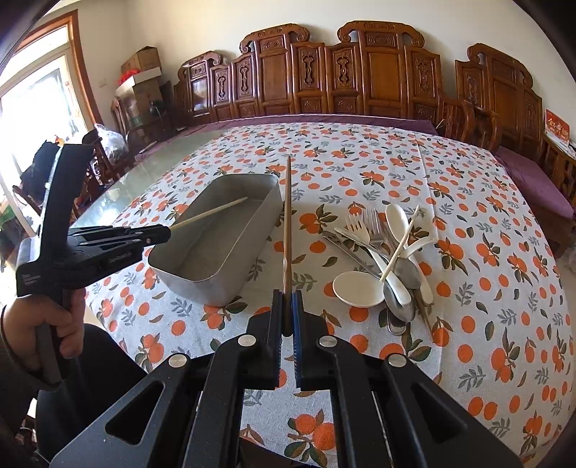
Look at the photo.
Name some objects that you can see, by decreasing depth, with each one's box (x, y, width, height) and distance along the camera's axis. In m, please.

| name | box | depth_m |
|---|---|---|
| white plastic bag | [95, 123, 33, 42] | 1.357 |
| cardboard box | [116, 77, 47, 51] | 1.302 |
| carved wooden chair | [110, 98, 18, 40] | 1.301 |
| carved wooden chair | [174, 21, 300, 120] | 0.901 |
| purple seat cushion | [182, 114, 256, 22] | 0.873 |
| white plastic fork | [347, 215, 64, 91] | 0.308 |
| gray metal tray | [149, 174, 134, 132] | 0.303 |
| white plastic spoon | [386, 203, 48, 102] | 0.287 |
| metal fork | [363, 208, 25, 41] | 0.285 |
| white plastic spoon | [332, 271, 53, 37] | 0.215 |

